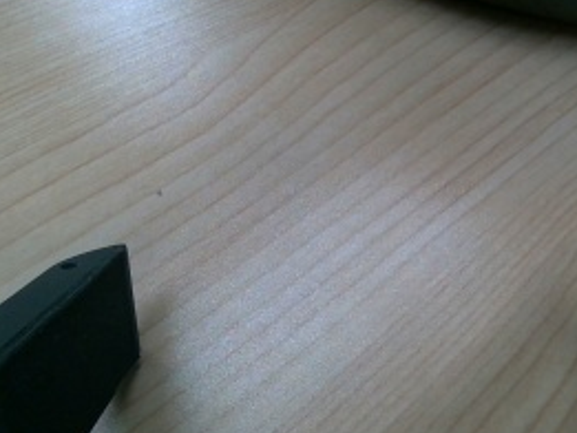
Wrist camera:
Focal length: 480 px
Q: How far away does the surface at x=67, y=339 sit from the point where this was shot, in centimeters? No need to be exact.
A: About 8 cm.
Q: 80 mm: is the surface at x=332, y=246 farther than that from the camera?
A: Yes.
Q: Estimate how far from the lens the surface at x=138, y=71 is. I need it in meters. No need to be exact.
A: About 0.17 m.
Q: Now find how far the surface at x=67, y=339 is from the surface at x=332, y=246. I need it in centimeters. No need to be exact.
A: About 8 cm.
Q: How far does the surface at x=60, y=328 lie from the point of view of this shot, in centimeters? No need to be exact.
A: About 8 cm.
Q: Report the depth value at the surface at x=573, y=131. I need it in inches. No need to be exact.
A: About 6 in.
